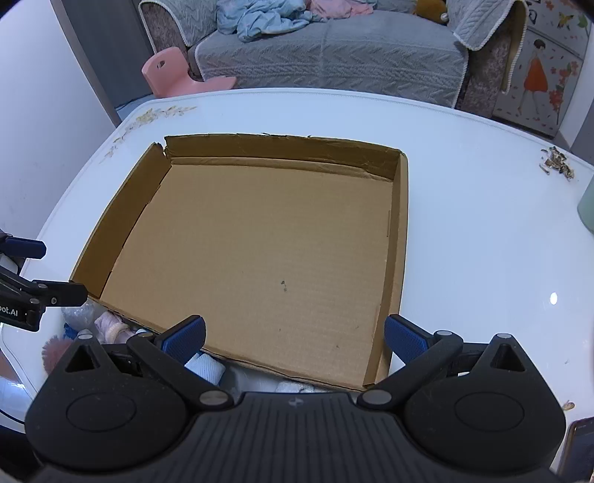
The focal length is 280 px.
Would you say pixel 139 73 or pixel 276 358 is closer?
pixel 276 358

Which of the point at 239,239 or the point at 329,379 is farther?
the point at 239,239

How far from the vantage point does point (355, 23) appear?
0.794m

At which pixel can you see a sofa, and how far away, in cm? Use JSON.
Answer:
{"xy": [327, 52], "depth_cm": 81.3}

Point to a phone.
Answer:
[579, 446]

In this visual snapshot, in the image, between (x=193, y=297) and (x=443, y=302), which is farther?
(x=193, y=297)

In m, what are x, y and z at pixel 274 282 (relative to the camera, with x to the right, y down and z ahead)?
(-0.016, 0.024, 0.248)

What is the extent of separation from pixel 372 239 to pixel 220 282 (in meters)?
0.148

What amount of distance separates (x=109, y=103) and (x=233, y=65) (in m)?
0.735

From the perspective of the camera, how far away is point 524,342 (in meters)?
0.185

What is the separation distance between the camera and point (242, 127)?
38.2 centimetres

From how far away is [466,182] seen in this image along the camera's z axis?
0.279 metres

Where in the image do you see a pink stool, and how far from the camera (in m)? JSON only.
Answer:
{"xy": [175, 73], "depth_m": 0.893}

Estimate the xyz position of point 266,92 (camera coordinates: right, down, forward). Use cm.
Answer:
(-4.7, -28.6, 42.6)

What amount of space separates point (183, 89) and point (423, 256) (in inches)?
45.10

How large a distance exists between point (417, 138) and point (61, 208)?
1.991ft

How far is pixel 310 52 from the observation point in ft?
2.720

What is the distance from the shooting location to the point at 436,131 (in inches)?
12.87

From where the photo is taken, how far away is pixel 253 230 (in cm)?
27.8

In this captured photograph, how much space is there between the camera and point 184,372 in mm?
67
